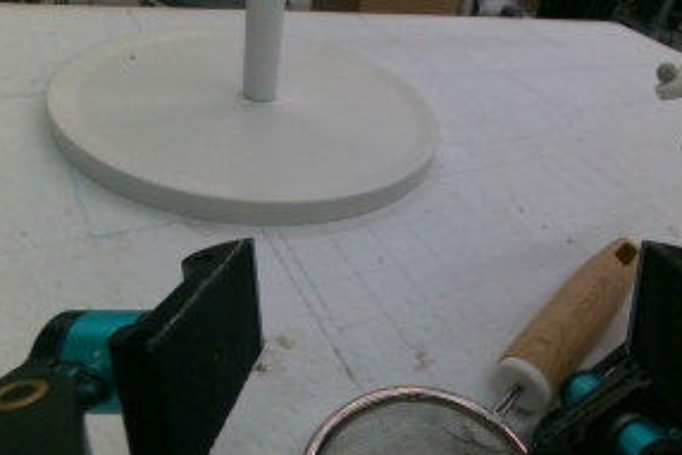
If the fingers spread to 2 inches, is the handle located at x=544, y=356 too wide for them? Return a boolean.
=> False
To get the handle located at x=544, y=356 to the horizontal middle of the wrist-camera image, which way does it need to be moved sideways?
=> left
